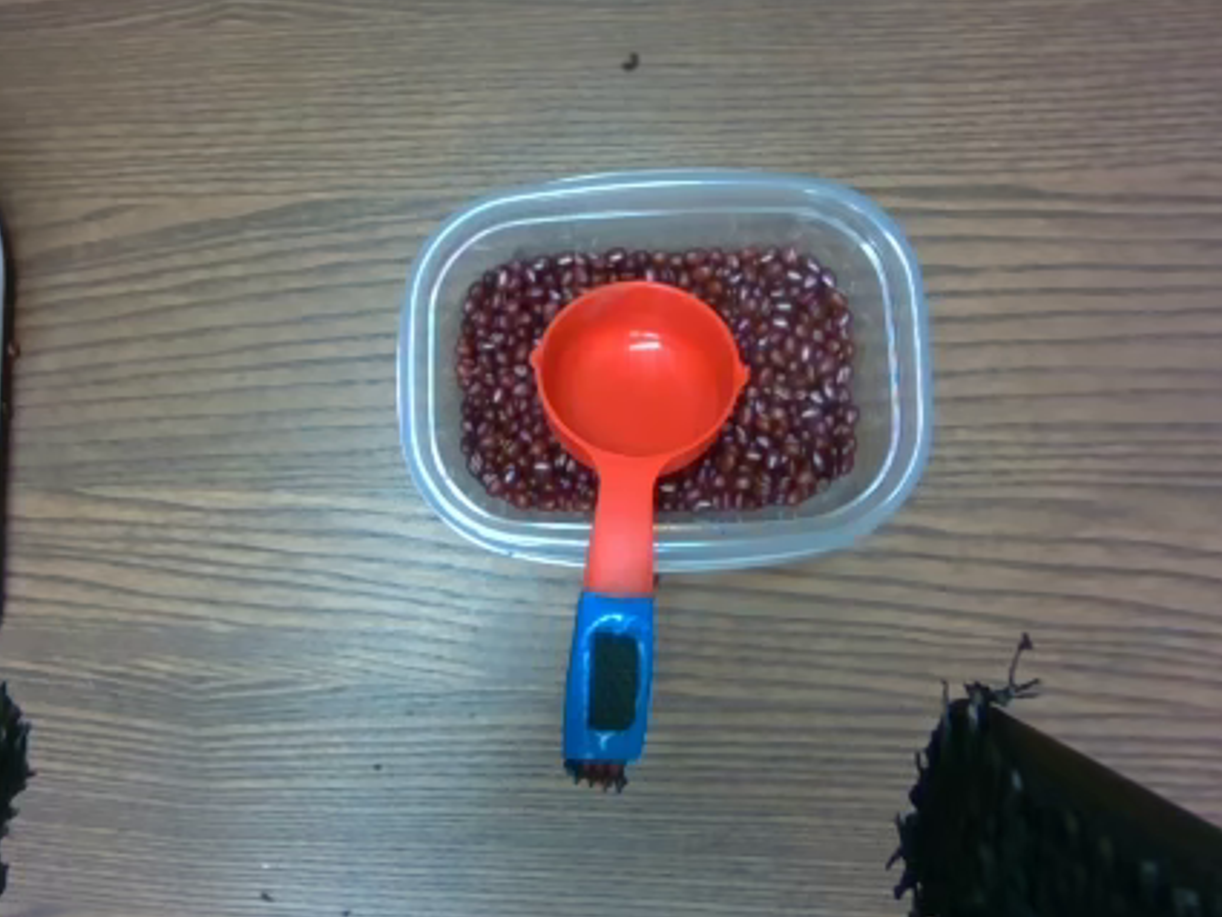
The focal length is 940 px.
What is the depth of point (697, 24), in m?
0.373
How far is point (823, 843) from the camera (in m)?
0.329
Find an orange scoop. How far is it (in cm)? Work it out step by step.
Position in the image: (636, 360)
Edge pixels: (542, 398), (688, 464)
Span in pixels = √((688 - 542)² + (464 - 398)²) = 160 px
True span ≈ 5.3 cm
Distance from the camera = focal length × true span / span in pixels = 940 × 5.3 / 160 = 31.1 cm
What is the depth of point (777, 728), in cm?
33.6
